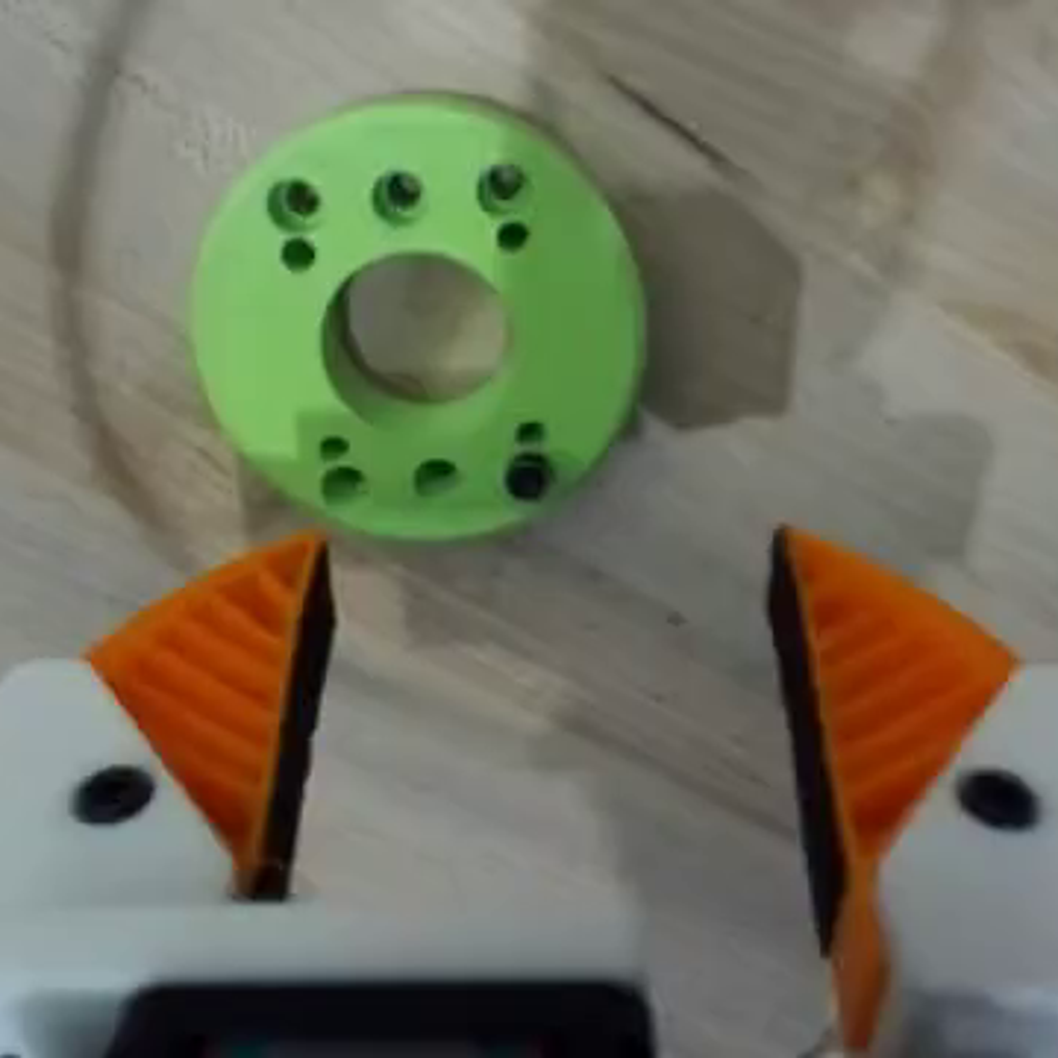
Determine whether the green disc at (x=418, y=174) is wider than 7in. no
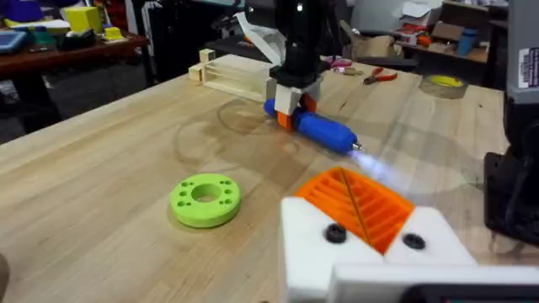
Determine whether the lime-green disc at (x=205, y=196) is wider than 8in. no
